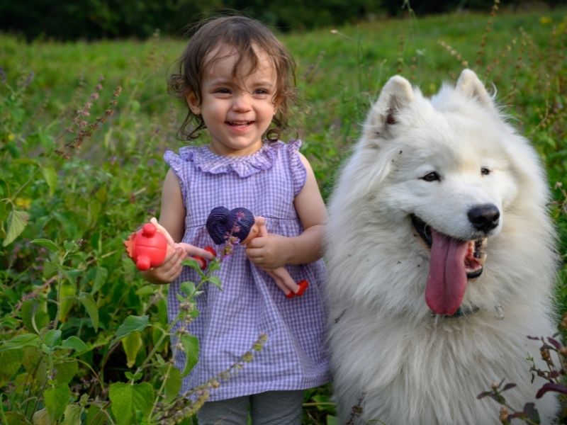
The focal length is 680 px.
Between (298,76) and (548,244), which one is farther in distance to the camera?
(298,76)

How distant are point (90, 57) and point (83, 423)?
16.4 metres

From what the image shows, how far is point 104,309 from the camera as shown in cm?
369

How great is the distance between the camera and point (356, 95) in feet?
14.1

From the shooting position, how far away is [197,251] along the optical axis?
110 inches

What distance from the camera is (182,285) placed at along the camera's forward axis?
218 centimetres

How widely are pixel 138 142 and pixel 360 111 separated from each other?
211 centimetres

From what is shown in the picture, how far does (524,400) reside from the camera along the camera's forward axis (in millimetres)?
2604

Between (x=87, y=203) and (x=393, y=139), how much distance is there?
87.5 inches

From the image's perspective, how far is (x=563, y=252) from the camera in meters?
3.42

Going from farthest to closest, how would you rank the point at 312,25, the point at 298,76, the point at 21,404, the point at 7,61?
the point at 312,25, the point at 7,61, the point at 298,76, the point at 21,404

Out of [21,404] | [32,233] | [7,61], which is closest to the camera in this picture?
[21,404]

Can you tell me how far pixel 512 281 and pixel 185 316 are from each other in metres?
1.33

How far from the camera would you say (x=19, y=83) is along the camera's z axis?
4.15m

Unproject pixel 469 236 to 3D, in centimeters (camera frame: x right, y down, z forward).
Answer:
(68, 9, 249)

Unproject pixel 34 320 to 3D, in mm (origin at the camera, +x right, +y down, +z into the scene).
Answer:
(-1026, 445, 2791)

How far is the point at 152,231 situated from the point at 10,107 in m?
1.93

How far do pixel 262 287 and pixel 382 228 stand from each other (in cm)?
57

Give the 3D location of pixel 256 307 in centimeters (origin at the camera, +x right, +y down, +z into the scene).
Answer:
(-12, 41, 294)

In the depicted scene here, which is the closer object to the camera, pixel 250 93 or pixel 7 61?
pixel 250 93

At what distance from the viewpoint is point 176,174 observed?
304cm

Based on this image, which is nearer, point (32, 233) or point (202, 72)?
point (202, 72)

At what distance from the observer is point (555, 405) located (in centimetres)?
275
